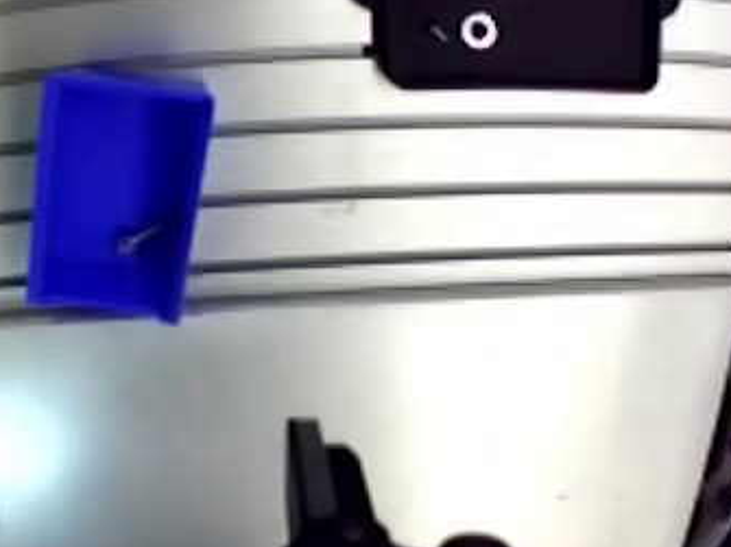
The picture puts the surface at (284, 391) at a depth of 624 mm.
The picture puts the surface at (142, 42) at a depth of 527 mm.
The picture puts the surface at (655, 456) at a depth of 702 mm.
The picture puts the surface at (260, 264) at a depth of 599 mm.
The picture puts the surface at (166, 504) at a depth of 653 mm.
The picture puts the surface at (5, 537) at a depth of 646 mm.
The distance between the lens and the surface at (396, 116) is 573 mm.
